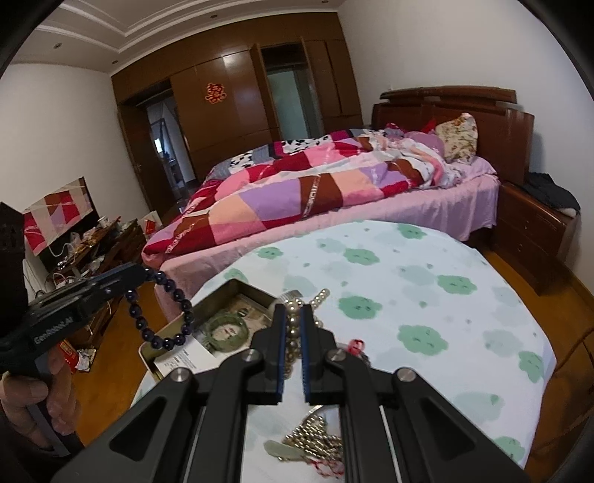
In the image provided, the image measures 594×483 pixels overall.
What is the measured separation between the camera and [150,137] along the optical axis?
3055mm

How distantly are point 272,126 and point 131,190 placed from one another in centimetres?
218.4

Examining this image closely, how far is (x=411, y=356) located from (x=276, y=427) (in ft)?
0.592

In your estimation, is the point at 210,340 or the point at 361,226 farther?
the point at 361,226

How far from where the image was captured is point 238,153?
2991mm

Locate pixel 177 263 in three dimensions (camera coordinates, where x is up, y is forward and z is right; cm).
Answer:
(-4.3, 87.0, -47.1)

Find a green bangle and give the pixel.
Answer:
(227,329)

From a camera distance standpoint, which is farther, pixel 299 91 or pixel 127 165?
pixel 299 91

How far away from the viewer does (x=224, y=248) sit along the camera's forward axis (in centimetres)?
87.8

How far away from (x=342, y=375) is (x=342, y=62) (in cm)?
381.1

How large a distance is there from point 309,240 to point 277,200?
0.468 m

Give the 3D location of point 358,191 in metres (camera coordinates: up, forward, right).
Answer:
(0.274, 0.941, 0.297)

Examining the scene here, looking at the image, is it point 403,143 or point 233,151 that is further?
point 233,151

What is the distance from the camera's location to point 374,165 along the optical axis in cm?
102.9

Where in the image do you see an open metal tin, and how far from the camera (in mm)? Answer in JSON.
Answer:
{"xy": [230, 288], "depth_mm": 371}

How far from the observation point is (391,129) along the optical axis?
1.769 meters

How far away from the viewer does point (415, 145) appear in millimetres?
1099

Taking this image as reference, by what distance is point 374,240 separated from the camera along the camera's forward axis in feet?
1.437

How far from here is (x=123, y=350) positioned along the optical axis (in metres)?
1.071
